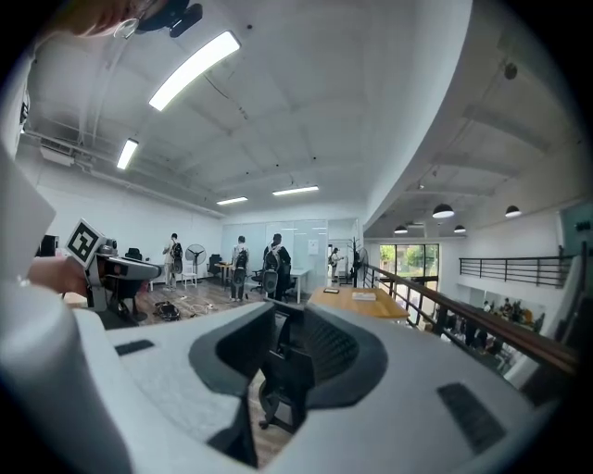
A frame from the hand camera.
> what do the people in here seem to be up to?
Standing around, task unclear
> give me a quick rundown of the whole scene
It's a wide fisheye view of a white-walled indoor workspace with bright ceiling lights, desks, chairs and a few people standing further back. A dark-railed balcony edge runs along the right, with a lower area and large windows beyond it. A pale surface and dark gripper-like parts fill the foreground.
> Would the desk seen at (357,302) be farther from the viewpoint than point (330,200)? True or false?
false
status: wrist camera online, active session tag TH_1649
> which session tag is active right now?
TH_1649
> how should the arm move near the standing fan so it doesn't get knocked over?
Slowly, keeping clear of it.
